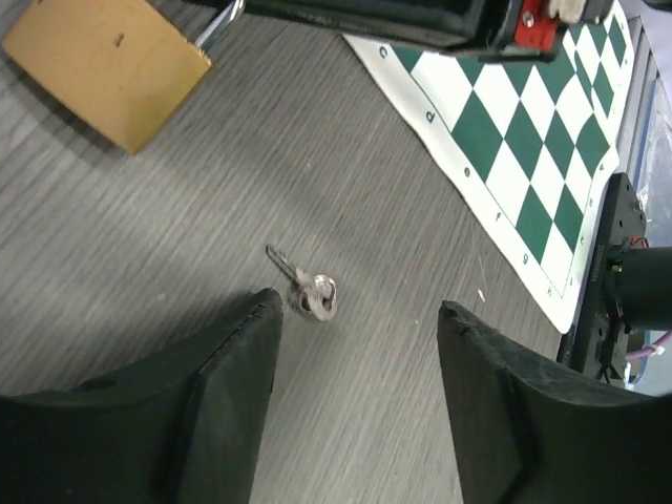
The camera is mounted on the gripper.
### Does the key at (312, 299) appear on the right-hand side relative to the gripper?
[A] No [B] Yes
[A]

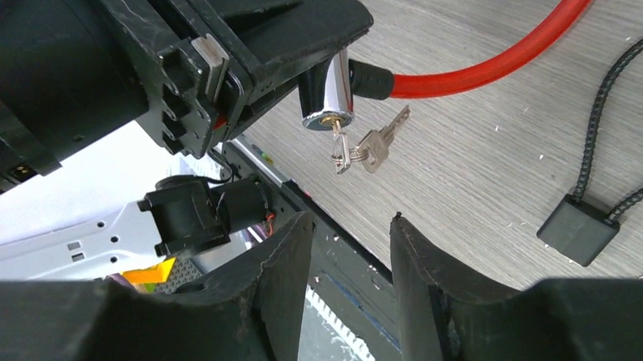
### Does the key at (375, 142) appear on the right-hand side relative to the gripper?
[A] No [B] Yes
[B]

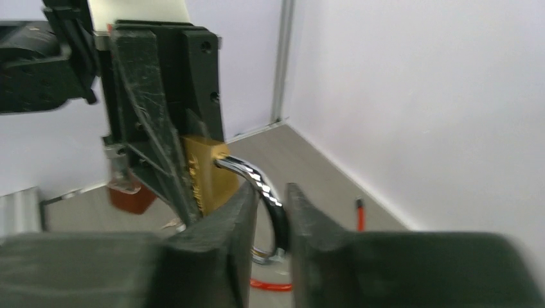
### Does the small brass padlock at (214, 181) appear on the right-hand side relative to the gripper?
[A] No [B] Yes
[A]

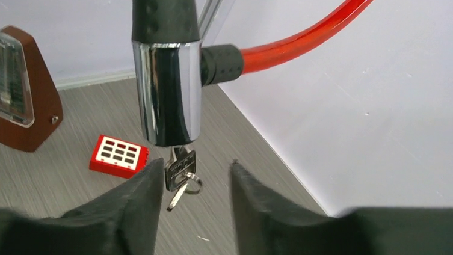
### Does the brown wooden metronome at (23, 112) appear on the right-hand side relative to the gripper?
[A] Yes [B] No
[B]

